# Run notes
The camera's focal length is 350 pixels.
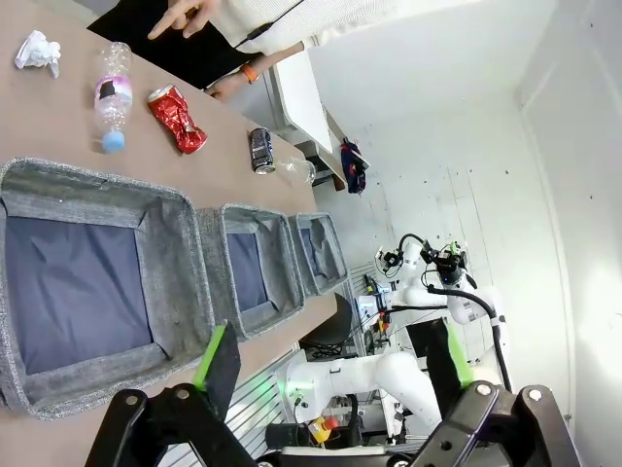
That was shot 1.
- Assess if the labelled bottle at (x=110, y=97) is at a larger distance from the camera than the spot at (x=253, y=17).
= nope
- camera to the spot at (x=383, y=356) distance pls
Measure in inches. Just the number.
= 39.2
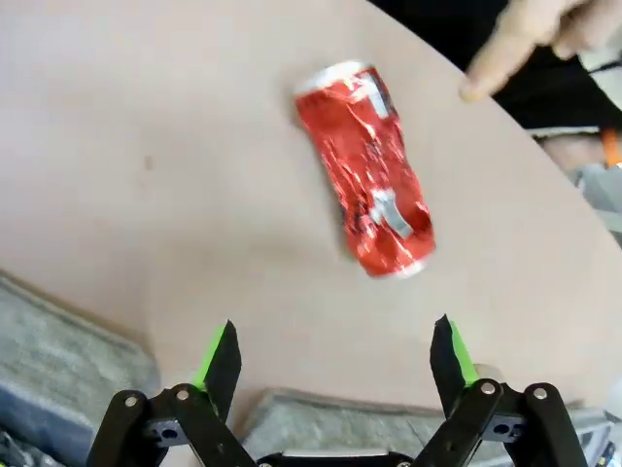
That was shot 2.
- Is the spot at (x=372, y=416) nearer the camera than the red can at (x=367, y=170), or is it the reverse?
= red can at (x=367, y=170)
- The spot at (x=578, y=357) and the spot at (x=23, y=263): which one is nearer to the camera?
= spot at (x=23, y=263)
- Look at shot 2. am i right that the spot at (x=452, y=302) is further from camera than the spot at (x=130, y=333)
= yep
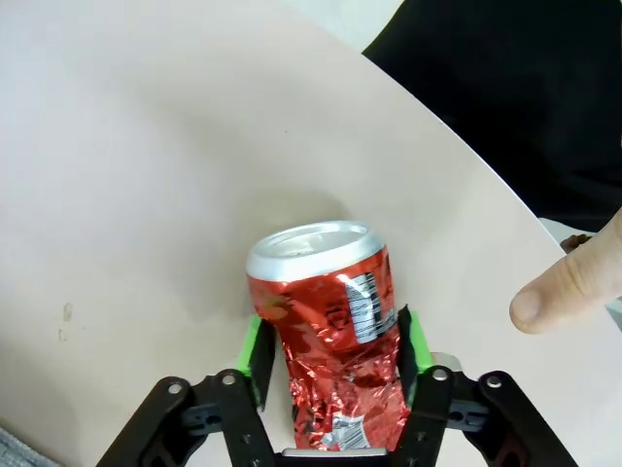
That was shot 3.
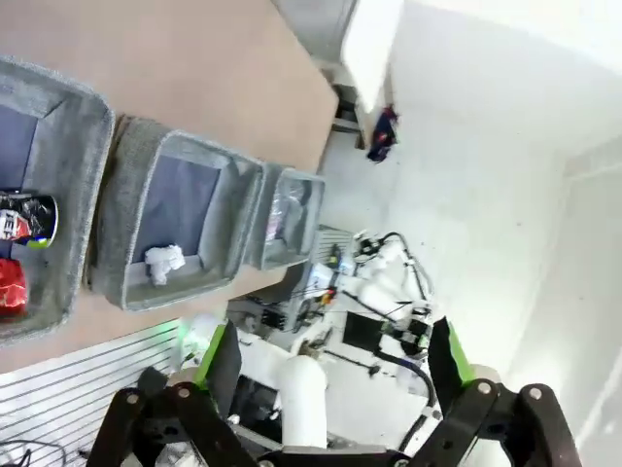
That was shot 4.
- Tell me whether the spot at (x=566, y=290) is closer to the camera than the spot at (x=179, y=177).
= nope
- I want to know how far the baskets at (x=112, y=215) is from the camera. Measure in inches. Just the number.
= 13.7
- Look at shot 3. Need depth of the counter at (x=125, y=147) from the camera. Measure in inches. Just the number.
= 5.0
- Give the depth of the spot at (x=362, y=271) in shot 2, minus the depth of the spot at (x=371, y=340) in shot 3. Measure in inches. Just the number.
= 5.1
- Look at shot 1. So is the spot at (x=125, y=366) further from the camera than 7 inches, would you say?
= yep
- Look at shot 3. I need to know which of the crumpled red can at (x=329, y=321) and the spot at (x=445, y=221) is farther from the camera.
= spot at (x=445, y=221)
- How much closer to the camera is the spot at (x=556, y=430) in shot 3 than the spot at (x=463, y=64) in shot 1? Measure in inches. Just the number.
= 93.1
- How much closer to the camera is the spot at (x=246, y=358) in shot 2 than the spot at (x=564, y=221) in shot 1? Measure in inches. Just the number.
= 101.6
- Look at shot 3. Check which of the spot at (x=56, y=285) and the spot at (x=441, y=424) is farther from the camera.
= spot at (x=56, y=285)
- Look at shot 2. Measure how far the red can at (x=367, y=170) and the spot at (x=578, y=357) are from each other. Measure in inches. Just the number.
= 19.1
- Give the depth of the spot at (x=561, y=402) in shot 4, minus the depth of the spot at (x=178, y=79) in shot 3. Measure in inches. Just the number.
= 66.4
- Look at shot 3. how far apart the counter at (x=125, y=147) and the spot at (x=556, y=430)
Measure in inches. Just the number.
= 15.6
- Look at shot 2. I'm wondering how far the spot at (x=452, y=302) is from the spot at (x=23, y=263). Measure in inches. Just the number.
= 13.0
